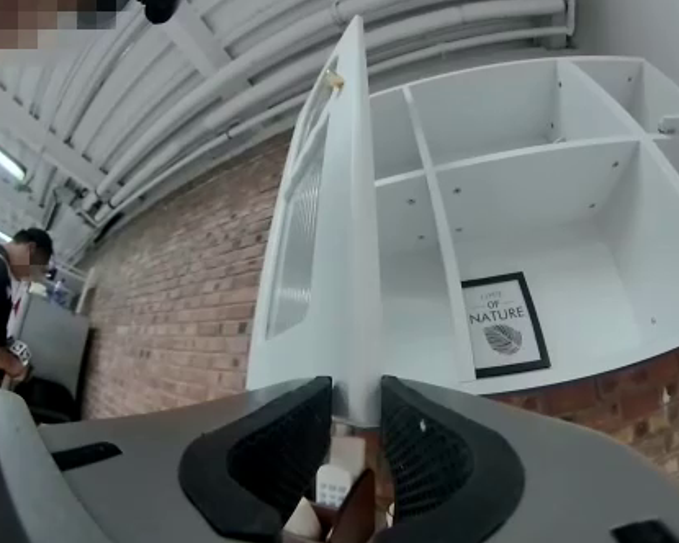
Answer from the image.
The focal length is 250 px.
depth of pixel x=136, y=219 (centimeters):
190
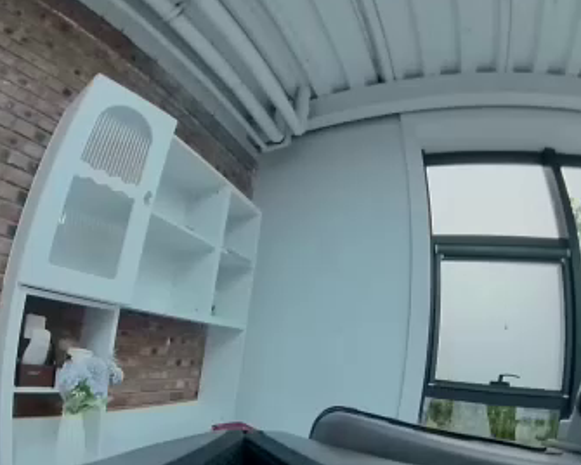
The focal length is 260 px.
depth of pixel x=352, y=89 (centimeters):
186
